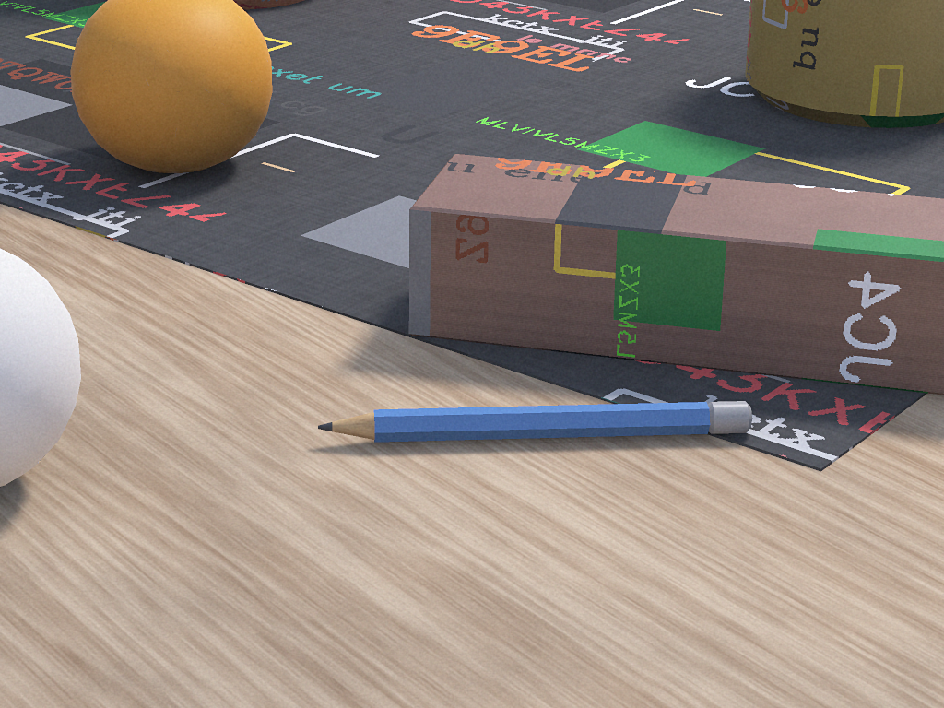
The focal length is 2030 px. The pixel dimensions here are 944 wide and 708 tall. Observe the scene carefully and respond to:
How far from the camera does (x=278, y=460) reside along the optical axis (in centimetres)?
46.9

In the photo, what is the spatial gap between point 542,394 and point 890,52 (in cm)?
25.1

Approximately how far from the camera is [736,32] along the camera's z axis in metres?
0.822

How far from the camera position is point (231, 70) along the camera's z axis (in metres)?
0.623

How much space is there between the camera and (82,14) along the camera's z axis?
83.2 centimetres

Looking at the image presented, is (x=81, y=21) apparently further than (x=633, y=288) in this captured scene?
Yes

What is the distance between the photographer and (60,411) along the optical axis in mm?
438

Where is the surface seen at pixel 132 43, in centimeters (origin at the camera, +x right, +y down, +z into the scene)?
(-10.3, -9.4, 61.6)

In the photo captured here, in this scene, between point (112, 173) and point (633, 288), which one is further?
point (112, 173)

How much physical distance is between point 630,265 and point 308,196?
6.07 inches

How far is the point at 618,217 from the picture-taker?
514mm

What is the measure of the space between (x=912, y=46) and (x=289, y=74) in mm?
228

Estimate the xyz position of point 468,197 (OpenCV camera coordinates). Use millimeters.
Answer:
(-1, -40, 526)

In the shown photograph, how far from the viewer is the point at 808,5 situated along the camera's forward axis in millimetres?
695

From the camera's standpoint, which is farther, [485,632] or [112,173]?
[112,173]

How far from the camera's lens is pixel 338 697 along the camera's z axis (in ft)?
1.247

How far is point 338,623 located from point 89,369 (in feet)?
0.457
